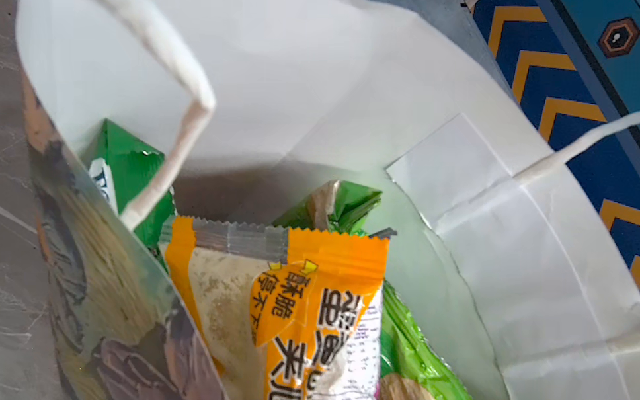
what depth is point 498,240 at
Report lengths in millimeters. It's 207 millimeters away.
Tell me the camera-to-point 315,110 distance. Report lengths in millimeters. I'd say 192 millimeters.
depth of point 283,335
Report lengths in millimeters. Point 283,335 sits about 128 millimeters away.
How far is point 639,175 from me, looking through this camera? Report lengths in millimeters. It's 685 millimeters away.
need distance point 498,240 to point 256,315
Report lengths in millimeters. About 122 millimeters apart.
